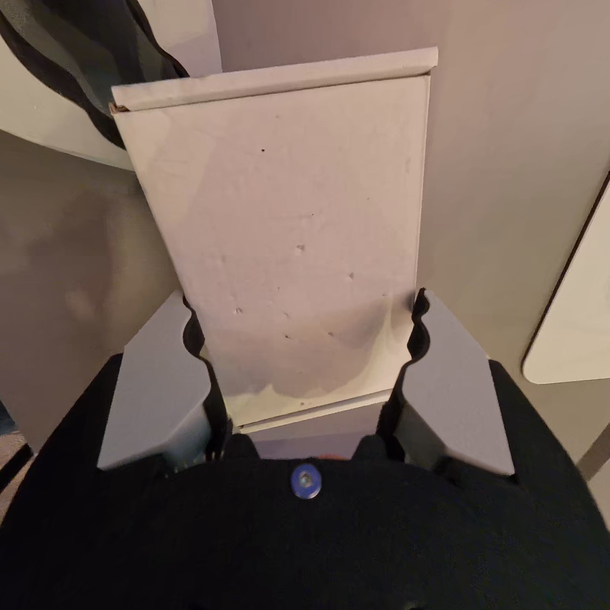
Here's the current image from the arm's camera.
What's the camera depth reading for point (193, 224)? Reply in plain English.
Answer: It's 9.5 cm away.
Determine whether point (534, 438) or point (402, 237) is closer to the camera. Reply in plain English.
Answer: Point (534, 438) is nearer.
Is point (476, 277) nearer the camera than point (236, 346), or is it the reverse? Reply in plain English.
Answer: Point (236, 346) is closer to the camera.
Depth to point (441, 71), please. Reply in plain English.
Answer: The depth is 13.1 cm.
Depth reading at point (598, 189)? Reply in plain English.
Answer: Close to 16.9 cm.
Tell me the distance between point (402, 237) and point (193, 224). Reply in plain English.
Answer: That's roughly 8.5 cm.
